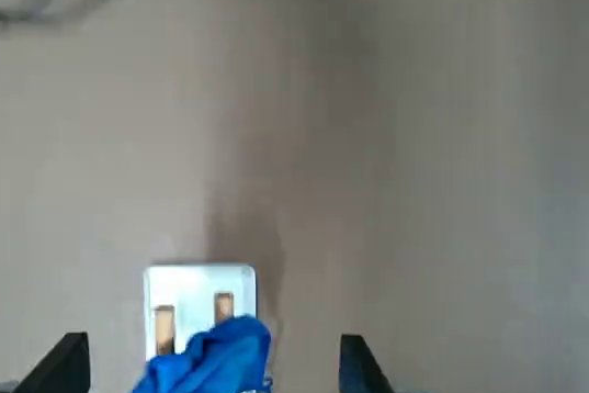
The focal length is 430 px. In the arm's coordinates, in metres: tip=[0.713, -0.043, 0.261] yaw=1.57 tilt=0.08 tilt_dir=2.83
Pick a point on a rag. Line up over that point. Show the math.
Rag: pixel (194, 389)
Where the gripper would land: (229, 239)
Offset right in the picture ≈ -0.020 m
Offset up in the picture ≈ -0.074 m
Picture right, in the arm's axes = (cos(yaw), sin(yaw)) = (cos(1.57), sin(1.57)) = (0.001, 1.000)
Picture up, in the arm's axes = (-sin(yaw), cos(yaw)) = (-1.000, 0.001)
Move = offset right × picture right + offset up × picture up = -0.020 × (0.001, 1.000) + (-0.074) × (-1.000, 0.001) = (0.074, -0.020) m
Goal = tip + move = (0.713, -0.043) + (0.074, -0.020) = (0.787, -0.063) m
Length of the move = √(0.074² + (-0.020)²) = 0.077 m
Already lined up (within 0.02 m)? 0.077 ≥ 0.02, so no
